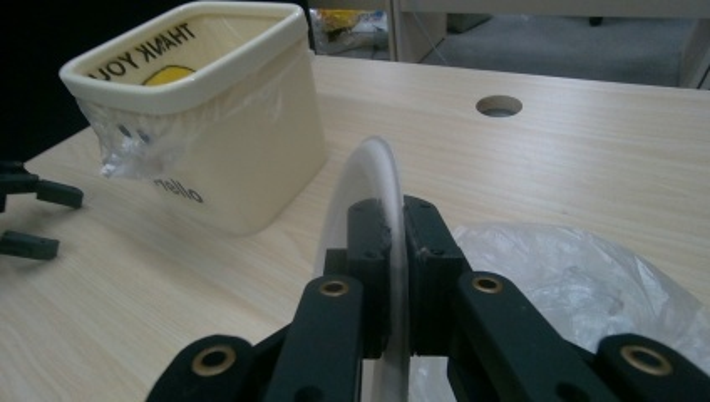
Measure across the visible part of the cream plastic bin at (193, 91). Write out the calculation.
Physical span ≈ 18.3 cm
Edges: (102, 170), (312, 77)
Apparent span = sqrt((312 - 102)^2 + (170 - 77)^2) = 230 px
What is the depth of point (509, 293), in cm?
6.8
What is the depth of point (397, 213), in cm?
9.4
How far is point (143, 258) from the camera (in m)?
0.330
